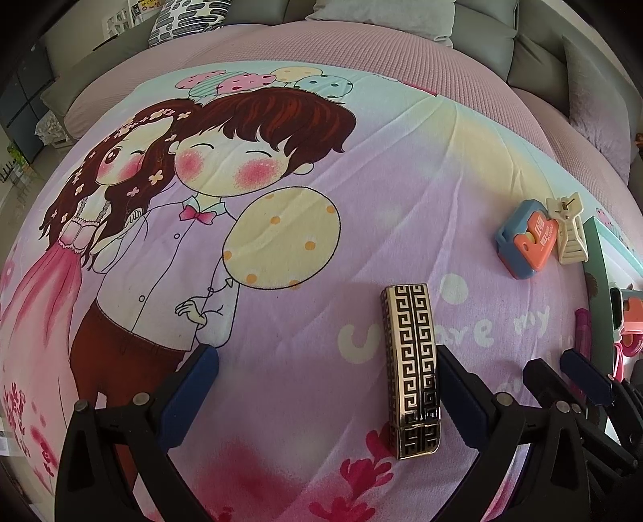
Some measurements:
(1) So how far away from us is the cartoon blanket located at <281, 140> in this picture? A rough figure will do. Answer in a sentence.
Solution: The camera is 155 millimeters from the cartoon blanket located at <281, 140>.
(2) So how far away from us is the gold patterned lighter located at <412, 370> in this picture? A rough figure will do. Answer in a sentence.
Solution: The camera is 96 millimeters from the gold patterned lighter located at <412, 370>.
(3) So how far away from us is the spot at pixel <406, 432> in this picture? A rough figure will do. Answer in a sentence.
Solution: The camera is 87 millimeters from the spot at pixel <406, 432>.
(4) So how far away from us is the spot at pixel <252, 321> in this picture? A rough figure will do. Answer in a sentence.
Solution: The camera is 114 millimeters from the spot at pixel <252, 321>.
